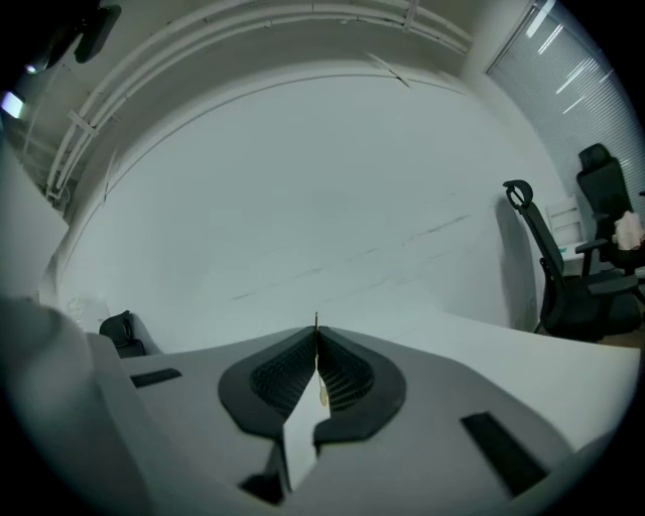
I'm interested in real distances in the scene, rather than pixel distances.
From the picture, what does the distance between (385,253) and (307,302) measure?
0.305 meters

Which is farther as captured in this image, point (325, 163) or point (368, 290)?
point (325, 163)

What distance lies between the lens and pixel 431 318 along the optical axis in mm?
465

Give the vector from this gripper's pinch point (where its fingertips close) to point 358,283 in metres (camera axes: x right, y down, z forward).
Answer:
(0.123, 0.042, 0.374)

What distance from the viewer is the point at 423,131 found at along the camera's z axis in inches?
22.55

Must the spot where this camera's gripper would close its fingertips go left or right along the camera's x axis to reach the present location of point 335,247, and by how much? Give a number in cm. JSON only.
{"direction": "right", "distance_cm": 4.9}

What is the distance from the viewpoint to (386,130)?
0.564 metres

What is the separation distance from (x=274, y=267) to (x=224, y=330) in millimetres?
299

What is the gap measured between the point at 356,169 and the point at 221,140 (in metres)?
0.660

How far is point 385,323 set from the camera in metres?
0.463

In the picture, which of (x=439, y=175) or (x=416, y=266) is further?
(x=439, y=175)

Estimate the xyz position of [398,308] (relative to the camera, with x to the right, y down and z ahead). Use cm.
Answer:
(25.9, 18.5, 47.0)

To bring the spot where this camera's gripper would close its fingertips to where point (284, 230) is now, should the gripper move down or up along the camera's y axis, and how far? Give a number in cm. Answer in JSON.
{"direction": "up", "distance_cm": 13.5}

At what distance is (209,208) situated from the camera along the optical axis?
0.511 meters

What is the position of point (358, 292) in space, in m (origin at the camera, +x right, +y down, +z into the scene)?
(0.116, 0.124, 0.477)

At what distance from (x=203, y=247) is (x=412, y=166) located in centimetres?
90.7

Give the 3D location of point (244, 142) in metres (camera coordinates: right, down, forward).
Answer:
(-0.350, -0.503, 0.549)

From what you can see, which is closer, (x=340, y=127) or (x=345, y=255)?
(x=345, y=255)

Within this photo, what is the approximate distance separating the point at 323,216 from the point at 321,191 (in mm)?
93

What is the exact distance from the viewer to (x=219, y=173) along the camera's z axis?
0.529 metres

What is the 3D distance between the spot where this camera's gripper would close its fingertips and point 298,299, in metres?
0.384

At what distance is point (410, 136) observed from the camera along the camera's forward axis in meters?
0.564

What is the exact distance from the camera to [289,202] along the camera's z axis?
1.685 feet

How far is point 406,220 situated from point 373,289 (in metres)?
0.282

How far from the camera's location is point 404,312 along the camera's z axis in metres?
0.468
